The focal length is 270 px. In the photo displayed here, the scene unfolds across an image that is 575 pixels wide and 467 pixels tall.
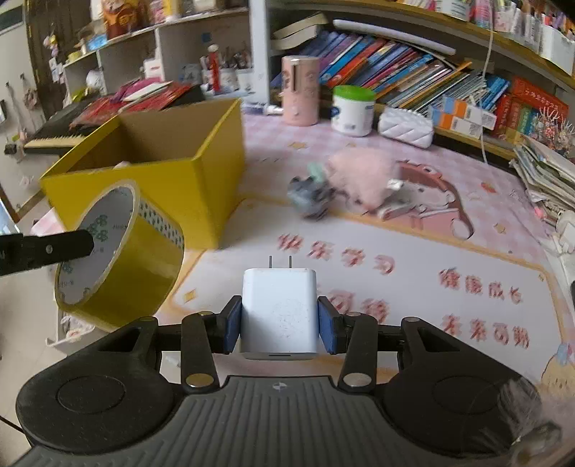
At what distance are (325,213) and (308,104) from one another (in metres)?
0.334

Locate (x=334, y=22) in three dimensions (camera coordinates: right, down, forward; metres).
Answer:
(0.146, -0.569, 0.523)

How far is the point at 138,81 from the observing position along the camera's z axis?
3.179ft

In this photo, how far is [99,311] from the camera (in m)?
0.116

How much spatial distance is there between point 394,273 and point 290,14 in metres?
0.720

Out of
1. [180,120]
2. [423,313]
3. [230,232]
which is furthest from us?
[180,120]

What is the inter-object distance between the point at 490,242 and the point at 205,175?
39.7 cm

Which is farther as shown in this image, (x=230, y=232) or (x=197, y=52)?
(x=197, y=52)

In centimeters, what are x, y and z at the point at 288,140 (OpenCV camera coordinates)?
(2.0, -20.1, 52.3)

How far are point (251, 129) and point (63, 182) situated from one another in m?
0.429

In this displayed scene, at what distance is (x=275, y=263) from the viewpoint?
0.294 metres

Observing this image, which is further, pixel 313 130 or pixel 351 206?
pixel 313 130

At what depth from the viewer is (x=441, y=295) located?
253mm

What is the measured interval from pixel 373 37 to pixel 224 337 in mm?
734

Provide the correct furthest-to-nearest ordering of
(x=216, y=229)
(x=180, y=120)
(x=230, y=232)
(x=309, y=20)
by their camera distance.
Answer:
(x=309, y=20), (x=180, y=120), (x=230, y=232), (x=216, y=229)

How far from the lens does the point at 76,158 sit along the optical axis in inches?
11.91

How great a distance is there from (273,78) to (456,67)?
1.638ft

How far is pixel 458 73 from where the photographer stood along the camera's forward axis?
463 mm

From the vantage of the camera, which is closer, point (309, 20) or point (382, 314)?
point (382, 314)

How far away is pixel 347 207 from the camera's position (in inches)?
14.30

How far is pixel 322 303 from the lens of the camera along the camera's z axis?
0.118 m

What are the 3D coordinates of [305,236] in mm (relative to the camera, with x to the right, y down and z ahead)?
(32, -3, 324)

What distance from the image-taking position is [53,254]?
13.3cm
